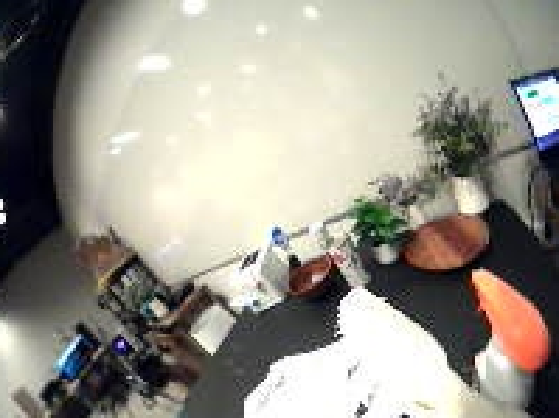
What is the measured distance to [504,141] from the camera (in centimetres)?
45.1

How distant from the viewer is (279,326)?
68.5cm

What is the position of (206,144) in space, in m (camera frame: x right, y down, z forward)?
(-0.365, -0.322, 1.043)

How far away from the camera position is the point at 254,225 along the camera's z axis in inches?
45.36

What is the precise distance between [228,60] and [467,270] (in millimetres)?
1127

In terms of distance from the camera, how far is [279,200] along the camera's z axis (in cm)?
100.6

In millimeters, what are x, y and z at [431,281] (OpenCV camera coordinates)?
(393, 185, 445)

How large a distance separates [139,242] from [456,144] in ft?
7.796

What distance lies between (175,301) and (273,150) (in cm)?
141.8

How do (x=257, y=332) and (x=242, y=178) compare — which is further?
(x=242, y=178)

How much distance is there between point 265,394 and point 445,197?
0.876m

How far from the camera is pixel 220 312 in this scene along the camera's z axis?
1307 mm

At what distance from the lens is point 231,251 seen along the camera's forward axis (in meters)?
1.327

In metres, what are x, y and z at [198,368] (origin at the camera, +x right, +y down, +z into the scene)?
(-0.704, 1.217, 1.366)

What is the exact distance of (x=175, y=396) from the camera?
1.767 m

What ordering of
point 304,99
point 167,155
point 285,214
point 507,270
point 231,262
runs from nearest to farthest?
point 507,270
point 304,99
point 285,214
point 167,155
point 231,262

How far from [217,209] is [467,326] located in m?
1.203

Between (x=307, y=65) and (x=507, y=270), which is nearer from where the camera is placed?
(x=507, y=270)

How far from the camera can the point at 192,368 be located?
1.400 meters

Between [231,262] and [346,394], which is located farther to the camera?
[231,262]

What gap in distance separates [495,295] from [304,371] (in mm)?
430

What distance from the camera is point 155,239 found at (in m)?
1.694

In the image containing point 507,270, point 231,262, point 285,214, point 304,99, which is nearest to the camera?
point 507,270
